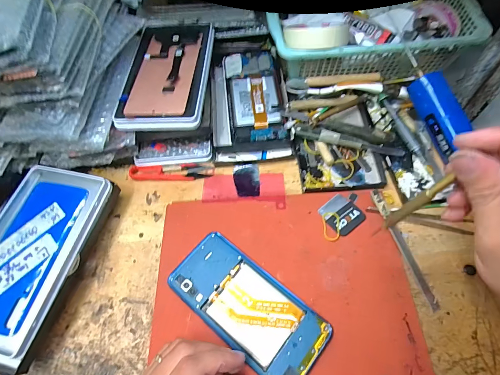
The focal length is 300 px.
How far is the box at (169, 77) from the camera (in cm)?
37.9
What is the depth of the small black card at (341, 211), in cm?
33.5
